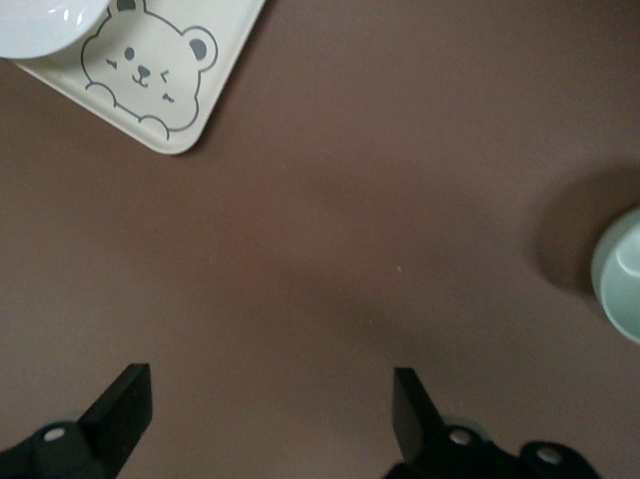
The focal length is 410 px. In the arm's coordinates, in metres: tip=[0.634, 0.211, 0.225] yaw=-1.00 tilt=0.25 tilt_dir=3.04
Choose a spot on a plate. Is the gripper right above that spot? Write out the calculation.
Plate: at (24, 13)
Where the gripper would land: (326, 217)
Offset right in the image ≈ -0.264 m
Offset up in the image ≈ 0.178 m
Image right, in the arm's axes = (cos(yaw), sin(yaw)) = (cos(-1.00), sin(-1.00)) = (0.540, -0.841)
Image up, in the arm's axes = (-sin(yaw), cos(yaw)) = (0.841, 0.540)
Move = offset right · image right + offset up · image up = -0.264 · (0.540, -0.841) + 0.178 · (0.841, 0.540) = (0.007, 0.318) m
New position = tip + move = (0.634, 0.211) + (0.007, 0.318) = (0.641, 0.529) m
Length of the move = √(0.007² + 0.318²) = 0.318 m
Lined up (within 0.02 m)? 0.318 ≥ 0.02, so no
